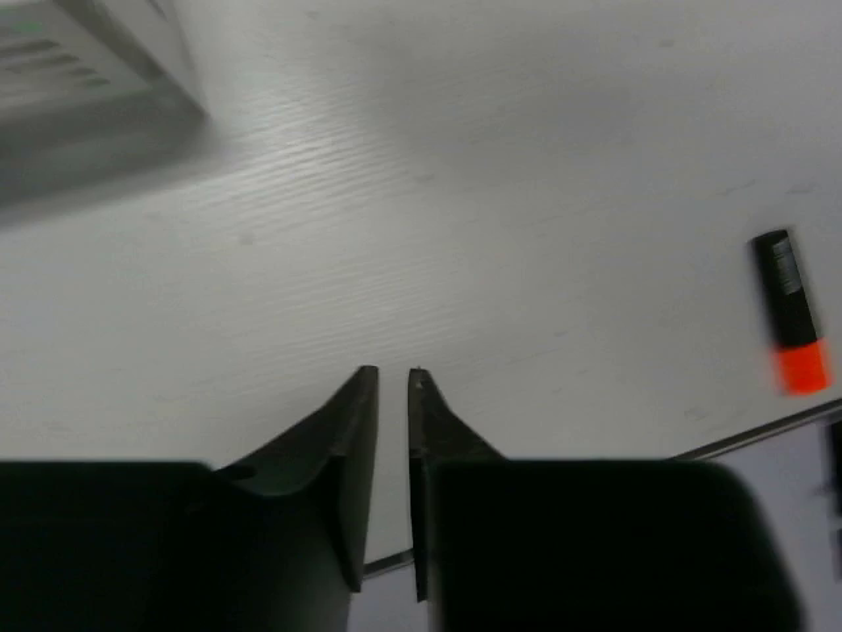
Q: is the orange-capped black marker more right than the gripper fingers
A: Yes
